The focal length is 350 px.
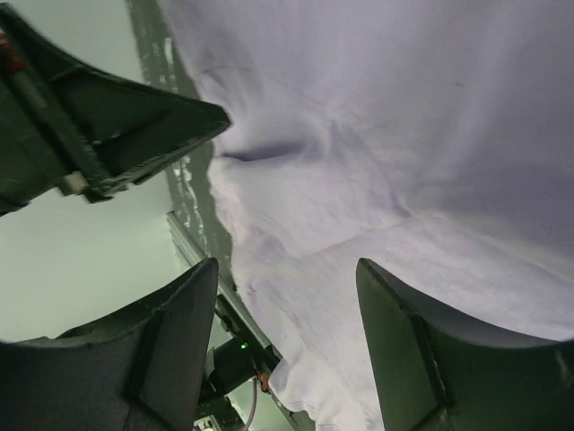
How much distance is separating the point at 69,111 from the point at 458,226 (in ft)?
0.662

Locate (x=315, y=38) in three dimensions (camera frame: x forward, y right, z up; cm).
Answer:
(18.4, 1.3, 9.5)

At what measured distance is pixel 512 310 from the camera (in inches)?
5.97

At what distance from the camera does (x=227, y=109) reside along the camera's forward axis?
0.289m

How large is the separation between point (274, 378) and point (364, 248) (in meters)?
0.319

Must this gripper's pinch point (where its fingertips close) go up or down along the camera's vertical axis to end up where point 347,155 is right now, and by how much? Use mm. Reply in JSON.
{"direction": "up", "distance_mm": 55}

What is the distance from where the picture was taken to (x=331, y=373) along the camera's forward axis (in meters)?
0.332

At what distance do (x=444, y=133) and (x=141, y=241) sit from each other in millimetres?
634

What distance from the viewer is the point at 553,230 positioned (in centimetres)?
12.6

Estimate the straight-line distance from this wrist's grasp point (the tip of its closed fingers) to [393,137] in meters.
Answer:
0.080

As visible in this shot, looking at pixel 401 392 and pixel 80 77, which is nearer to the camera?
pixel 401 392

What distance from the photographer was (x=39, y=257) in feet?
1.826

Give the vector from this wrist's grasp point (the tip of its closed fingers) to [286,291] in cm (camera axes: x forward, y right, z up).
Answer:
(19.5, -0.2, -5.1)

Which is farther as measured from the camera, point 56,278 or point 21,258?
point 56,278

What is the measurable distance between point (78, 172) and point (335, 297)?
7.53 inches

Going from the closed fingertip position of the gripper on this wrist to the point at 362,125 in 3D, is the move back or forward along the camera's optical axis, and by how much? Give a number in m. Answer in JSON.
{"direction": "forward", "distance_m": 0.032}

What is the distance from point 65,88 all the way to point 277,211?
164mm

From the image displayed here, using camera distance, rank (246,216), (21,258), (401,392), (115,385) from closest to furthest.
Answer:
(115,385)
(401,392)
(246,216)
(21,258)

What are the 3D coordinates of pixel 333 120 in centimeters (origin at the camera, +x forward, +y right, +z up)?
(19.7, 2.4, 5.5)

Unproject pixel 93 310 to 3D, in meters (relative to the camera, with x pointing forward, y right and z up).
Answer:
(0.690, -0.390, -0.180)

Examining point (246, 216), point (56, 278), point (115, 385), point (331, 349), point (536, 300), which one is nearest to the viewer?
point (115, 385)

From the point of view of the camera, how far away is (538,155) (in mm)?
120

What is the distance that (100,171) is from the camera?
184mm

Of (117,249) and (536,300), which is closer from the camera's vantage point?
(536,300)

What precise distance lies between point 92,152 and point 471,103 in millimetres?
180

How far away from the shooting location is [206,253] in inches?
21.29

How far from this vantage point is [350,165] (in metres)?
0.199
